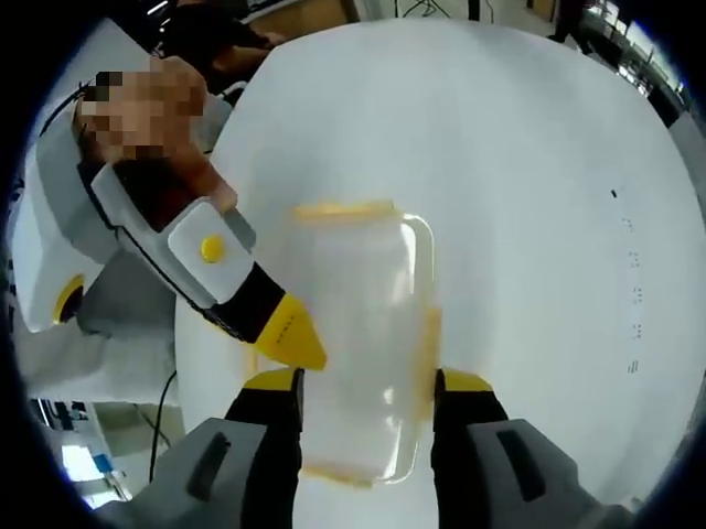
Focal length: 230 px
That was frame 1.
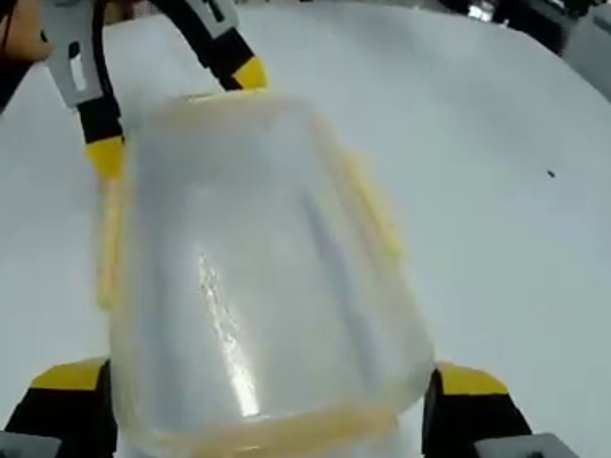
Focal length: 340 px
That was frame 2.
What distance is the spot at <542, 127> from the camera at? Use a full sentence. Along the camera's viewing axis, the spot at <542, 127> is 371 millimeters out.
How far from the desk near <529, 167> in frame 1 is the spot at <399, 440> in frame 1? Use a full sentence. The spot at <399, 440> in frame 1 and the desk near <529, 167> in frame 1 sit about 300 millimeters from each other.
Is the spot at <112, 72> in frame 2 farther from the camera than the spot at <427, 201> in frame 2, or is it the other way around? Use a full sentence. Of the spot at <112, 72> in frame 2 and the spot at <427, 201> in frame 2, the one sitting further away is the spot at <112, 72> in frame 2.
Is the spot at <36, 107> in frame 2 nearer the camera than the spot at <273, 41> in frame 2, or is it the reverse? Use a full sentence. Between the spot at <273, 41> in frame 2 and the spot at <36, 107> in frame 2, the nearer to the camera turns out to be the spot at <36, 107> in frame 2.
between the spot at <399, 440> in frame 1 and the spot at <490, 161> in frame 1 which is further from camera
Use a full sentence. Of the spot at <399, 440> in frame 1 and the spot at <490, 161> in frame 1, the more distant from the viewpoint is the spot at <490, 161> in frame 1.
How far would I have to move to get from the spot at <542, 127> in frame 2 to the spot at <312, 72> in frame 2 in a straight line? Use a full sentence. The direct distance between the spot at <542, 127> in frame 2 and the spot at <312, 72> in frame 2 works out to 320 millimeters.
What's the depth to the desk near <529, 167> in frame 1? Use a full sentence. By my estimate, the desk near <529, 167> in frame 1 is 182 millimeters from the camera.
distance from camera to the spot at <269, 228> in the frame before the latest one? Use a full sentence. By my estimate, the spot at <269, 228> in the frame before the latest one is 239 millimeters from the camera.
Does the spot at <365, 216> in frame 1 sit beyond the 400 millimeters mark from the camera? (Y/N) N.
